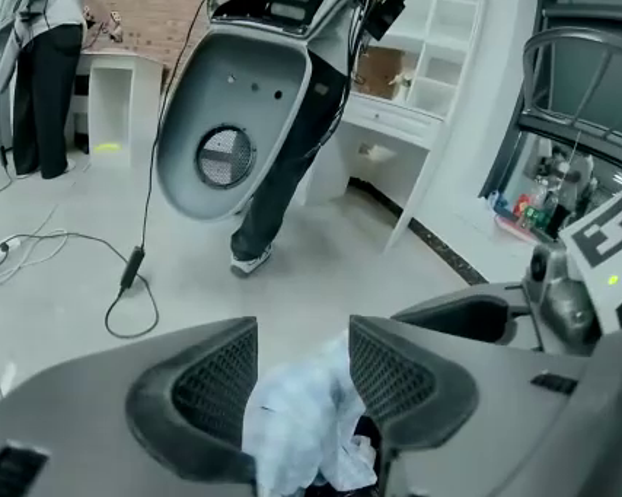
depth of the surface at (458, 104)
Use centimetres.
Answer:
Its depth is about 100.0 cm.
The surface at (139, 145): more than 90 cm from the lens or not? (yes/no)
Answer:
Yes.
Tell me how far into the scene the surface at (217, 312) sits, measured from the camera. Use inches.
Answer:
Around 26.0 in.
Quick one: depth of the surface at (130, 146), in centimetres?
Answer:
Roughly 108.7 cm.
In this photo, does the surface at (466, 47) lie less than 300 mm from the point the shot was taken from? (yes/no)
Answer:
No.
